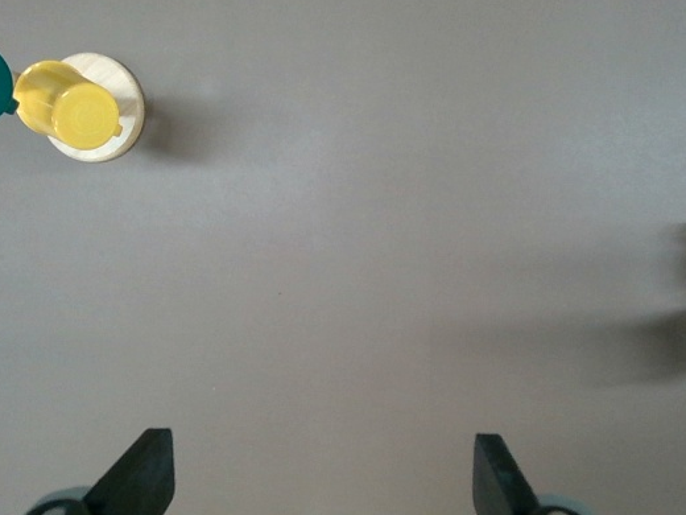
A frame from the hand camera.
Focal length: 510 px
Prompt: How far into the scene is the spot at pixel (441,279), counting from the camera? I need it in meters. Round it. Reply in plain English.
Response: The spot at pixel (441,279) lies at roughly 0.63 m from the camera.

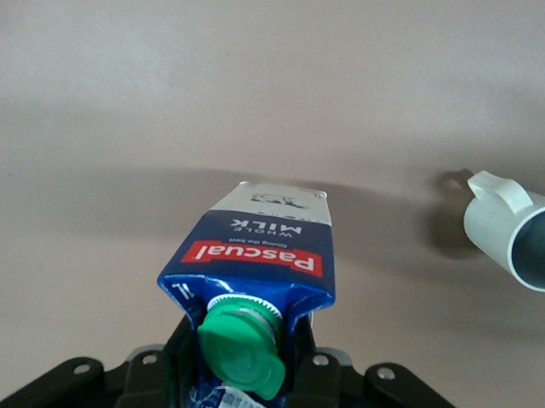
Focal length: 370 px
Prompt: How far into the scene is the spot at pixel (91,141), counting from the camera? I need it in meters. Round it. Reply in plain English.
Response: The spot at pixel (91,141) lies at roughly 0.42 m from the camera.

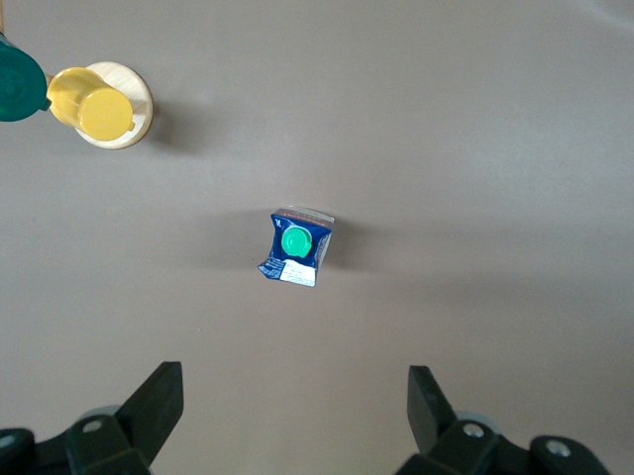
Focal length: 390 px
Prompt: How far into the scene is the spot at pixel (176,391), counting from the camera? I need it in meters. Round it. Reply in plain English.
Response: The spot at pixel (176,391) lies at roughly 0.15 m from the camera.

